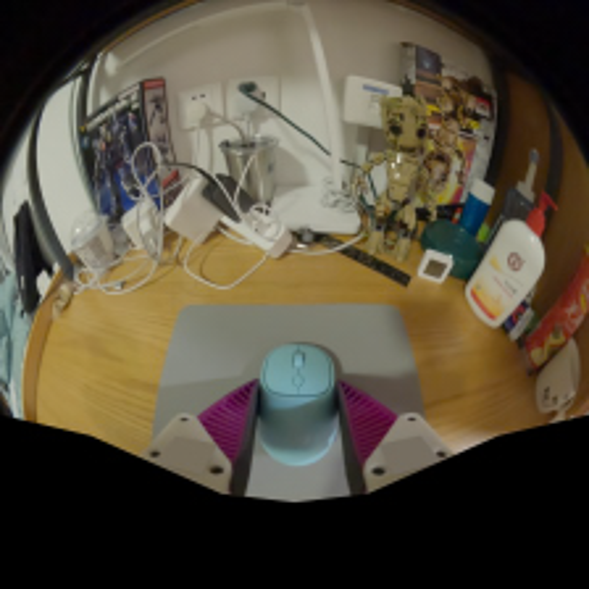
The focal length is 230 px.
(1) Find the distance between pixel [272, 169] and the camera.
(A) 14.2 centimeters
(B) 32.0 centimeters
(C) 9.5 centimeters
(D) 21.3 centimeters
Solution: B
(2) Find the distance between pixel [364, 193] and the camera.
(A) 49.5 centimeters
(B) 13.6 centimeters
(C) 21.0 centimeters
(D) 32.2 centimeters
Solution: D
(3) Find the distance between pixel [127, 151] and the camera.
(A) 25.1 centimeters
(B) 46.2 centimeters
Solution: A
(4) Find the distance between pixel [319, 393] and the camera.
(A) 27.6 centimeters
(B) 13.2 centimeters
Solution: B
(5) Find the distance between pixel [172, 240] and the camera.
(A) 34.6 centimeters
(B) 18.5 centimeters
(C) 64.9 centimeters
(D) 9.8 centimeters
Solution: A
